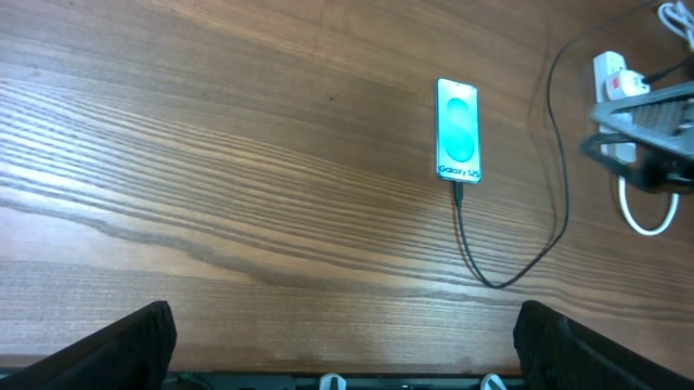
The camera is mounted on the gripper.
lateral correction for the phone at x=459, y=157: right
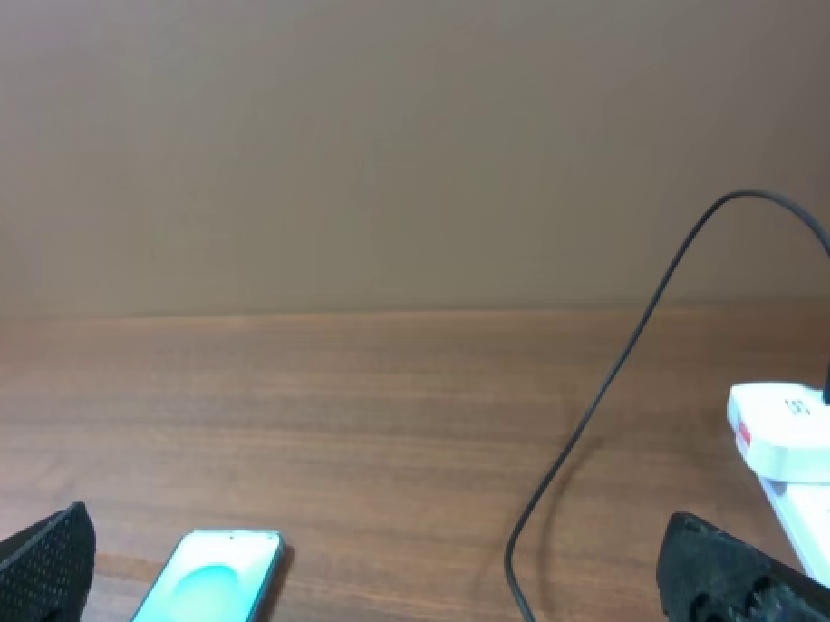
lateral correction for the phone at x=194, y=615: left
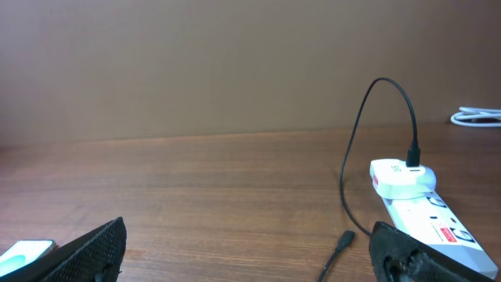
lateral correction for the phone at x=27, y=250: left
